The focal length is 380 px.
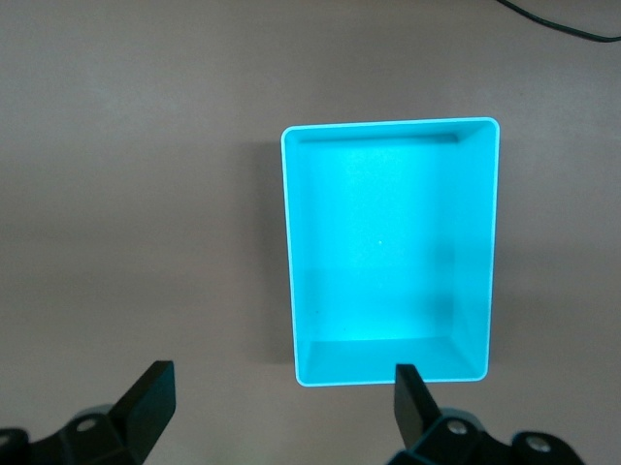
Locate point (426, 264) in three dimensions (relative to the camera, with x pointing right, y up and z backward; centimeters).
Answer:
(16.6, -4.5, -54.7)

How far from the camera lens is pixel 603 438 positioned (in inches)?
23.35

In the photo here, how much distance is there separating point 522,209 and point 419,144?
0.577 feet

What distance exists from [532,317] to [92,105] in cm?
70.5

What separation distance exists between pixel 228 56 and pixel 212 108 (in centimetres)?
7.2

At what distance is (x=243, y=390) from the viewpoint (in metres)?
0.592

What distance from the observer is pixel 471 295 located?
0.494 meters

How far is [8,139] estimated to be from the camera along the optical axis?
526 millimetres

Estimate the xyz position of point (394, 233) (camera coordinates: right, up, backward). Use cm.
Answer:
(11.7, 0.0, -53.9)

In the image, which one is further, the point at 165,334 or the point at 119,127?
the point at 165,334

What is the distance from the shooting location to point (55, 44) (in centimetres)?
50.2

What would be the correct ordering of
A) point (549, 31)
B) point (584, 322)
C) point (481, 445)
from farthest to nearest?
point (584, 322), point (549, 31), point (481, 445)

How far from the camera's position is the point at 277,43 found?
1.628ft

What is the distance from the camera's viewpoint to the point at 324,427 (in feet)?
1.972

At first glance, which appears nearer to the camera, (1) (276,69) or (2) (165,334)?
(1) (276,69)

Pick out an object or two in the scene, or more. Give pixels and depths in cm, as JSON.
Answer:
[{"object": "bin", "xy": [291, 252], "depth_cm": 43.4}]

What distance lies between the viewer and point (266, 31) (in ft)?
1.620

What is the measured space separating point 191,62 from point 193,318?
0.367m
